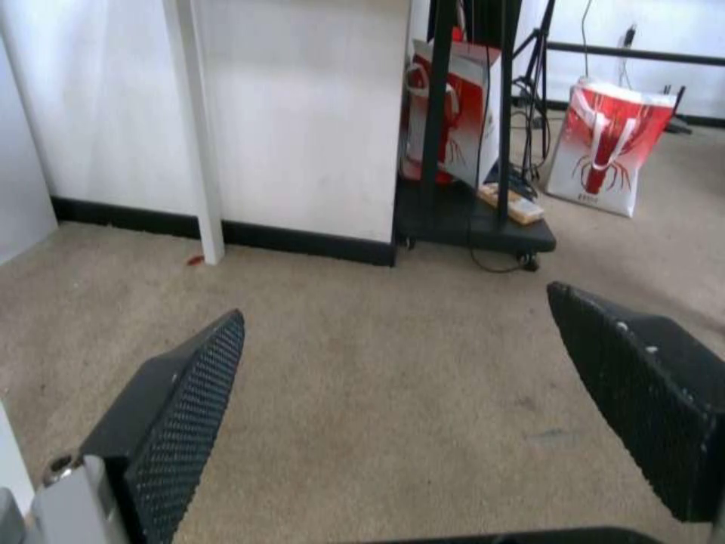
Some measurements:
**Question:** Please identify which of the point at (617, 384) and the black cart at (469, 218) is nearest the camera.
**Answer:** the point at (617, 384)

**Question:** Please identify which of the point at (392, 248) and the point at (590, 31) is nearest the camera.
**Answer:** the point at (392, 248)

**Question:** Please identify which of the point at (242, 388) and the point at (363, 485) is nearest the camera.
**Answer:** the point at (363, 485)

